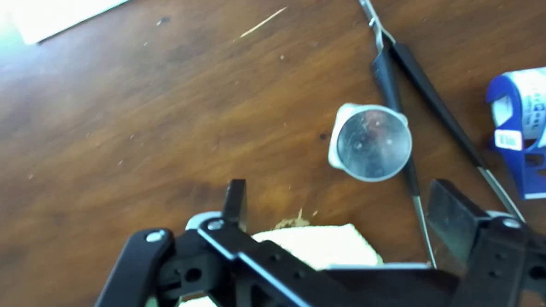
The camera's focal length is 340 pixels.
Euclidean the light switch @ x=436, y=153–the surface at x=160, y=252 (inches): no light switch visible
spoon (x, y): no spoon in view
